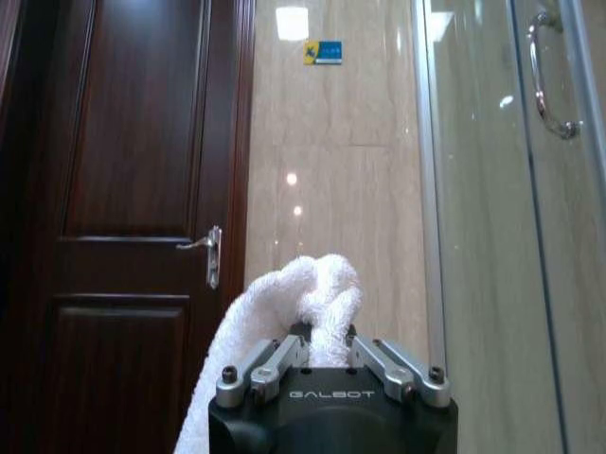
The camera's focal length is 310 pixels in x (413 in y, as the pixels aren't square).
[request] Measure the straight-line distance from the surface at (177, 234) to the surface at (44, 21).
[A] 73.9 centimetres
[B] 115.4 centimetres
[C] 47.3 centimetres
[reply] [A] 73.9 centimetres
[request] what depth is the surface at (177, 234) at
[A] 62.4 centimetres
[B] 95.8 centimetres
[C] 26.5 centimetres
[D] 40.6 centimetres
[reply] [B] 95.8 centimetres
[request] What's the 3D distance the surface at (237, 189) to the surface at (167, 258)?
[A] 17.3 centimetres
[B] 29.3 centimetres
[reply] [B] 29.3 centimetres
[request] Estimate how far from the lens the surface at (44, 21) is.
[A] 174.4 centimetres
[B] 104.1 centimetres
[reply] [B] 104.1 centimetres
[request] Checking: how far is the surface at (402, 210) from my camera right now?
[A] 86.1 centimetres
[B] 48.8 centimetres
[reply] [A] 86.1 centimetres
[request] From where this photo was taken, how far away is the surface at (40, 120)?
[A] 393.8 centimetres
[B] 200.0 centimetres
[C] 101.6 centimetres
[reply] [C] 101.6 centimetres
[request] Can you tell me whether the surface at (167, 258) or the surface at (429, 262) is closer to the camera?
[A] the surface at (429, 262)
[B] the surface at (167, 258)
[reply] [A] the surface at (429, 262)
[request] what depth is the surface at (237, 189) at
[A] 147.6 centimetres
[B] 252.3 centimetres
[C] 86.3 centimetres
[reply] [C] 86.3 centimetres
